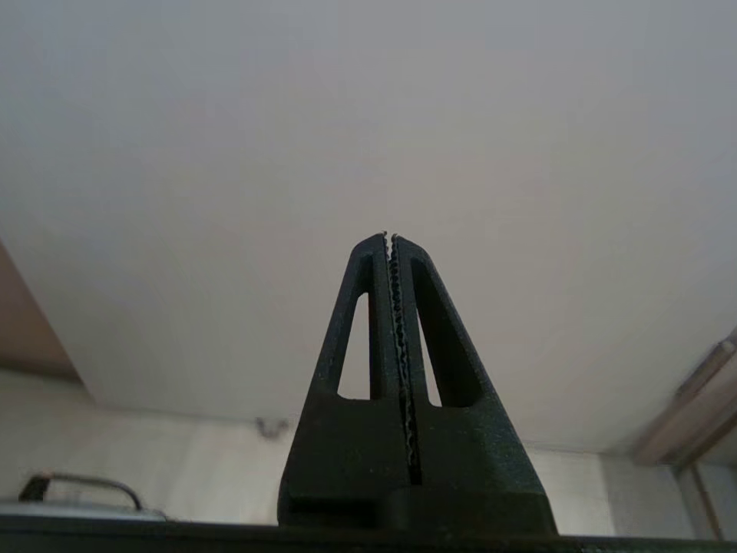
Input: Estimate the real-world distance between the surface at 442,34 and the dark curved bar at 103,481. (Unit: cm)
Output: 81.1 cm
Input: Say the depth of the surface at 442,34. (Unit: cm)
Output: 41.8 cm
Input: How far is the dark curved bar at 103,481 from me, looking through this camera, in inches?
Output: 30.4 in
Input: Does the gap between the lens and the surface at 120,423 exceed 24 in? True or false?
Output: true
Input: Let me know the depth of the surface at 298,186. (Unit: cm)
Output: 53.6 cm
